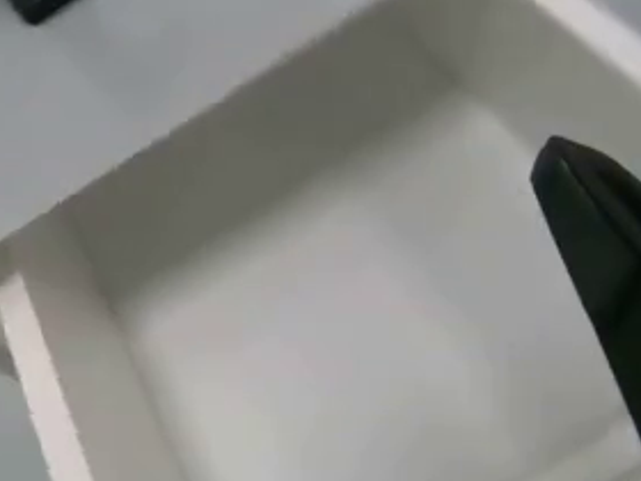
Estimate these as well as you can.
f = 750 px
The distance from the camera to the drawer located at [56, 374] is 328 millimeters.
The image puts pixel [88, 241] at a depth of 504 millimeters.
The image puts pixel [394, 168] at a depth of 488 millimeters.
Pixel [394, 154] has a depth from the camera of 493 millimeters.
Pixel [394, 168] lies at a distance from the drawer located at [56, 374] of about 255 millimeters.
